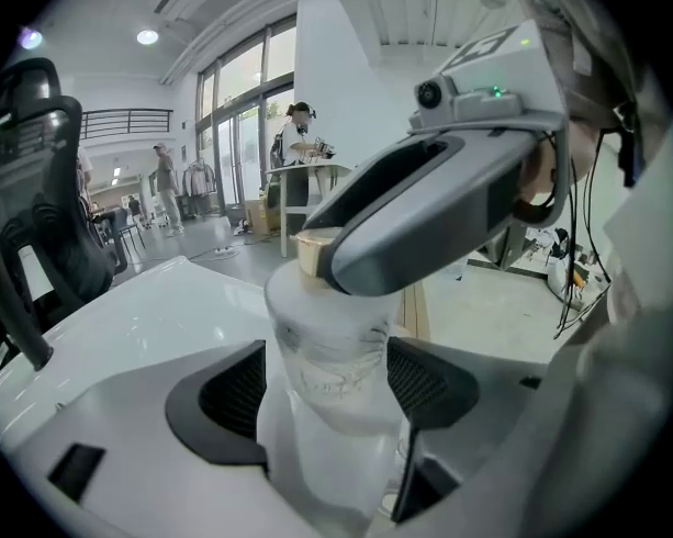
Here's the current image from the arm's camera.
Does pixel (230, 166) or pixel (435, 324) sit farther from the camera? pixel (230, 166)
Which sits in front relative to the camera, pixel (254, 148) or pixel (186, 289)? pixel (186, 289)
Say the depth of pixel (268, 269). 4.4 ft
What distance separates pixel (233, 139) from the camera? 8.9 ft
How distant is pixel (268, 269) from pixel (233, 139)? 11.8 ft
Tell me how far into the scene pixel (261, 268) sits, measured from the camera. 4.4 ft
